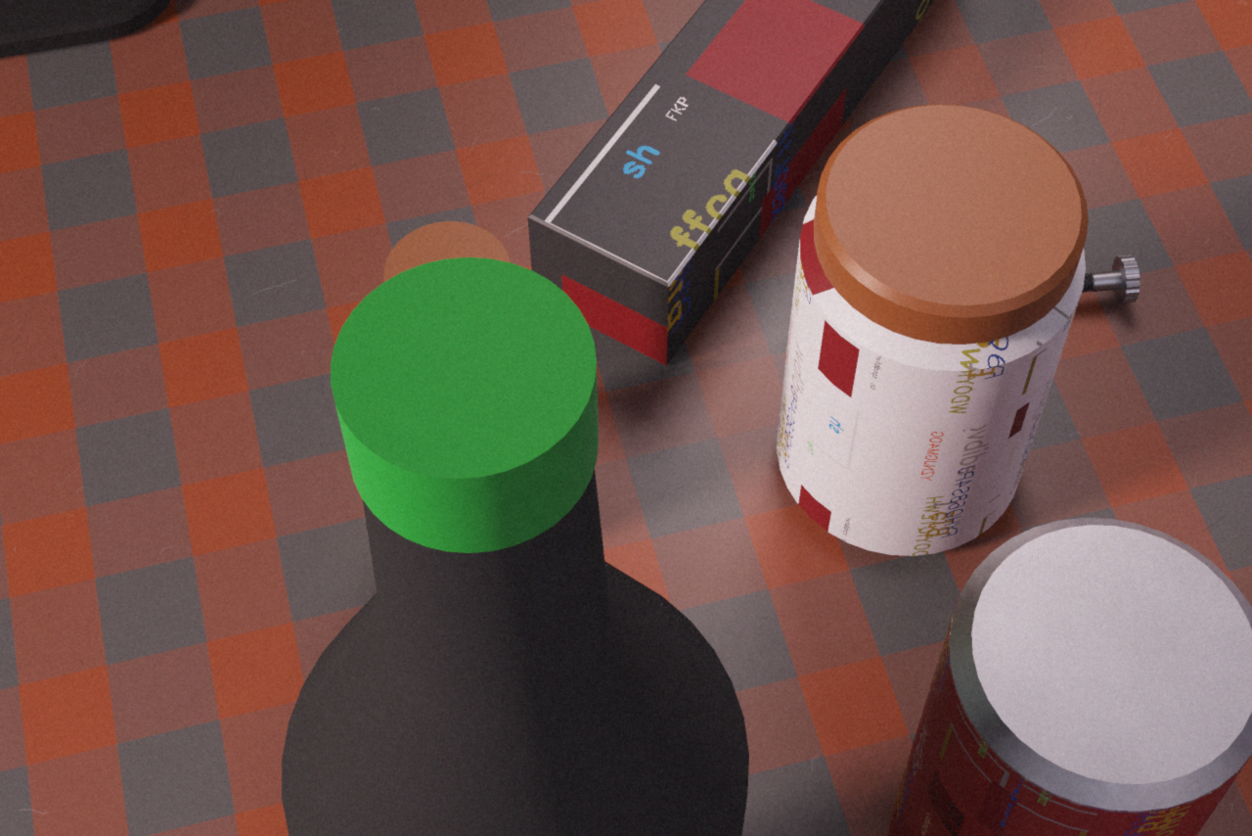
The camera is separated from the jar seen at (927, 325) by 454 millimetres.
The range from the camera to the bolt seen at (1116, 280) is 587 millimetres.
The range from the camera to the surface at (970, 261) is 455 millimetres.
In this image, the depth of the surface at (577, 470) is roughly 225 millimetres.
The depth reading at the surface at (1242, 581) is 543 millimetres.
